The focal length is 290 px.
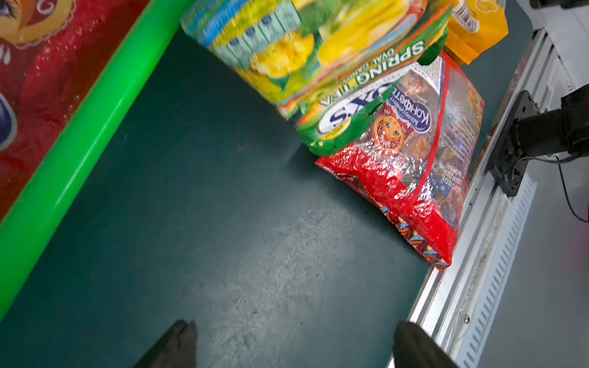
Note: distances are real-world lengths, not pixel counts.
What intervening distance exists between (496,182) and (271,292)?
397mm

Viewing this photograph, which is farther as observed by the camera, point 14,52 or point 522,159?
point 522,159

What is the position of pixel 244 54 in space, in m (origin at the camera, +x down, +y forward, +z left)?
(-0.055, 0.130, 0.023)

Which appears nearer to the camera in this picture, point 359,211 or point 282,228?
point 282,228

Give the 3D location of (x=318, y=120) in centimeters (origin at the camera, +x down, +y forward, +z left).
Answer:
(-3.7, 17.6, -1.5)

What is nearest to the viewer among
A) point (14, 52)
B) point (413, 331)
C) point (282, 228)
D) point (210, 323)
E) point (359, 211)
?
point (413, 331)

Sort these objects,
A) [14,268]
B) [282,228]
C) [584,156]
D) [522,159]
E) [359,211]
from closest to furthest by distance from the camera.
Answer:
[14,268] → [282,228] → [359,211] → [584,156] → [522,159]

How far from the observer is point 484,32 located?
1.229ft

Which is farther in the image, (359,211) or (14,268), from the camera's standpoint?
(359,211)

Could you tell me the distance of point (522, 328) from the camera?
0.431 meters

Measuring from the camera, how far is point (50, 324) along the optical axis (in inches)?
7.49

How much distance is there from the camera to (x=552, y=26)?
597 mm

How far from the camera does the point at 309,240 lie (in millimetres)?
285

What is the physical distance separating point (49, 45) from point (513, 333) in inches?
23.25

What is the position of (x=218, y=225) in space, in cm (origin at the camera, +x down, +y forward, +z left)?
(3.3, 24.7, 6.4)

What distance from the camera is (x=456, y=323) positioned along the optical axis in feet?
1.195

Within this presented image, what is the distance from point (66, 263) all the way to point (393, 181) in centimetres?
26.9

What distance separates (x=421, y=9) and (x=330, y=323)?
0.836ft

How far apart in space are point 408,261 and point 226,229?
0.219 meters

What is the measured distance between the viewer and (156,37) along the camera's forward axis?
15.1 centimetres

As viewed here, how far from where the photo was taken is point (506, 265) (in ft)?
1.417

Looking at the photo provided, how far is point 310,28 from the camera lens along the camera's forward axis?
126mm

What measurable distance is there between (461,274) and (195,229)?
1.119ft
